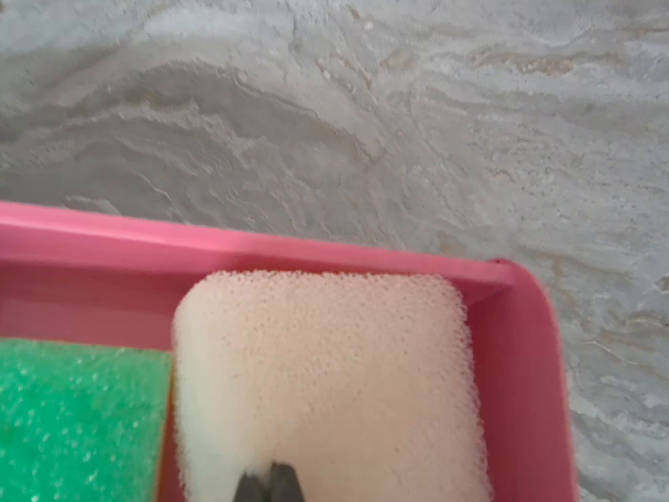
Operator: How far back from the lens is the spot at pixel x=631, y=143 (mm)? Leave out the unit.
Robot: 262
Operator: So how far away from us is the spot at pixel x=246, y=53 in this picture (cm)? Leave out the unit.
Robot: 30.2
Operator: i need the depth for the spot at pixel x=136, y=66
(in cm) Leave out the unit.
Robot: 30.9
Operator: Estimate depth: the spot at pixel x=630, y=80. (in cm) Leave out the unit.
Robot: 27.2
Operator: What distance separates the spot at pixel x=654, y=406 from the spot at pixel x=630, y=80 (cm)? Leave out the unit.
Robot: 15.9
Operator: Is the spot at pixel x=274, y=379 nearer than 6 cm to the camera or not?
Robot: Nope
